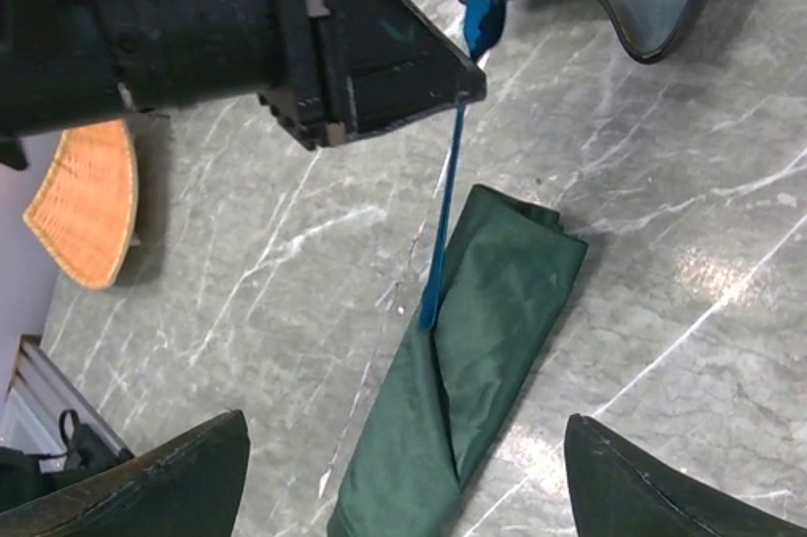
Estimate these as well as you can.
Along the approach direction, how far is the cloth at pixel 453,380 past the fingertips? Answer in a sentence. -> The approach depth from the fingertips to the cloth at pixel 453,380 is about 14.5cm.
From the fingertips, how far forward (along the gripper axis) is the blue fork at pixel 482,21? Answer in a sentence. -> For the fingertips to be even with the blue fork at pixel 482,21, the arm must advance 21.3cm.
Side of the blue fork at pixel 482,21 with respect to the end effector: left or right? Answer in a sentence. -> From the hand's current position, the blue fork at pixel 482,21 is to the right.
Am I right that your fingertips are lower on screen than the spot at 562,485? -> No.
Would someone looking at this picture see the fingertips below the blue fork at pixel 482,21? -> Yes.
